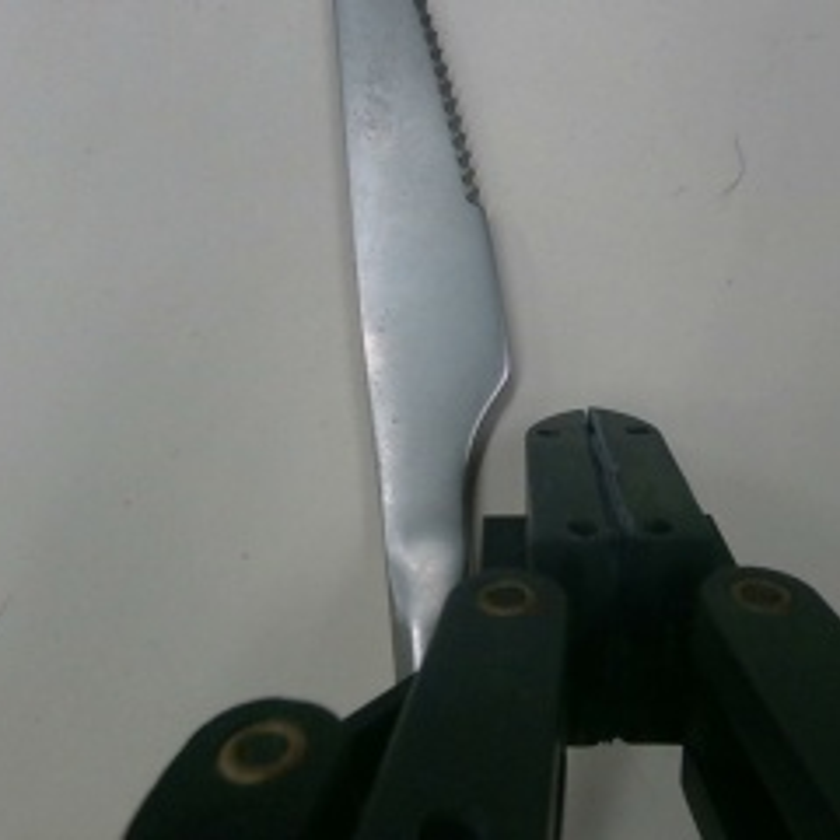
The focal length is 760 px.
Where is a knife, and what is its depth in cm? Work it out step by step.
Location: (421, 330)
Edges: (361, 340), (507, 325)
Apparent size = √((507 - 361)² + (340 - 325)²) = 147 px
True size ≈ 2.2 cm
Depth = focal length · true size / apparent size = 760 · 2.2 / 147 = 11.4 cm
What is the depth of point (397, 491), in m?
0.112
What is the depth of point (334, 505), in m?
0.112
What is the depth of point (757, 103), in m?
0.124
